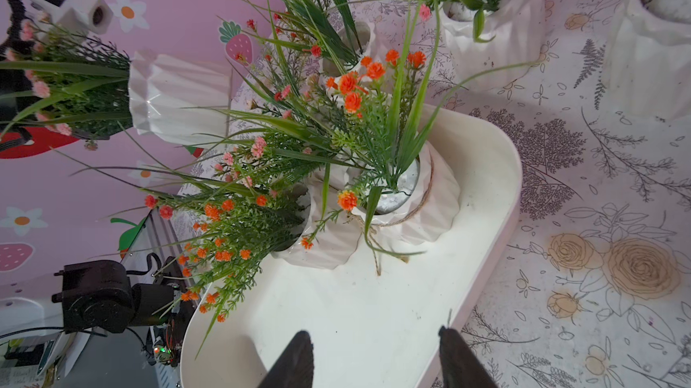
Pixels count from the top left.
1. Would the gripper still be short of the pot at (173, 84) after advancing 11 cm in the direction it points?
yep
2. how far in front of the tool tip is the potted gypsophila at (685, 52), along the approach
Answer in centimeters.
12.0 cm
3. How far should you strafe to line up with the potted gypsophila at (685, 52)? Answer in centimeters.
right by 18.6 cm
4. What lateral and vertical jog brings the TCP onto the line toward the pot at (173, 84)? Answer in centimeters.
left by 18.2 cm, up by 6.2 cm
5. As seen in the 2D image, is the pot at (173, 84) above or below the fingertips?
above
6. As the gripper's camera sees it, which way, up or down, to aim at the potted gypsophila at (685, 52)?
up
